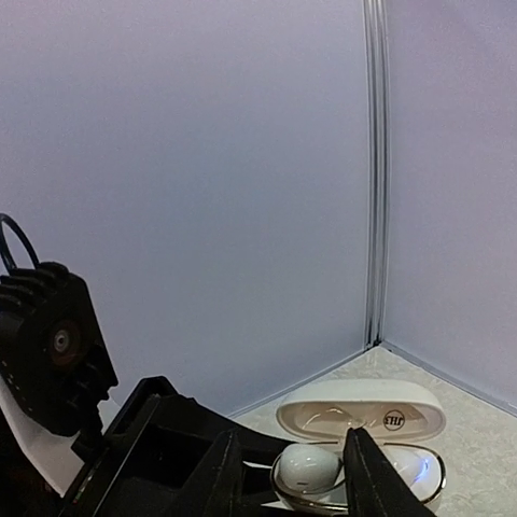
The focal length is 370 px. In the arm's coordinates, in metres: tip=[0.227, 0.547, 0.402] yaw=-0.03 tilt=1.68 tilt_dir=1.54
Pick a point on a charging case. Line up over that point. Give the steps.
Charging case: pixel (400, 414)
Where the gripper would land: (295, 475)
Error right in the image: about 0.034 m
Error up in the image: about 0.009 m
Image right, in the arm's axes = (cos(yaw), sin(yaw)) = (cos(-0.03), sin(-0.03)) = (1.000, -0.030)
Image up, in the arm's axes = (-sin(yaw), cos(yaw)) = (0.030, 1.000)
Move = error right * image right + error up * image up = 0.034 * (1.000, -0.030) + 0.009 * (0.030, 1.000) = (0.034, 0.008) m
Goal = tip + move = (0.227, 0.547) + (0.034, 0.008) = (0.261, 0.555) m
Distance to move = sqrt(0.034^2 + 0.008^2) = 0.035 m
Already lined up (within 0.02 m)? 0.035 >= 0.02, so no
